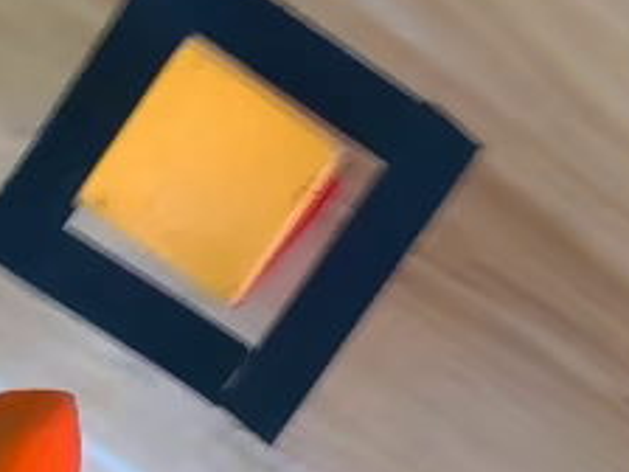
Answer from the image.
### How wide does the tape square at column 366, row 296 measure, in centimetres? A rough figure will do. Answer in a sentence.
Width-wise, the tape square at column 366, row 296 comes in at 10 cm.

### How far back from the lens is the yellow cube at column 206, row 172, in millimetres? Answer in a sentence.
Relative to the camera, the yellow cube at column 206, row 172 sits at a depth of 225 mm.

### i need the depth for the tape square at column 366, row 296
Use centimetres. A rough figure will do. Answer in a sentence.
From where the picture was taken, the tape square at column 366, row 296 is about 31 cm away.

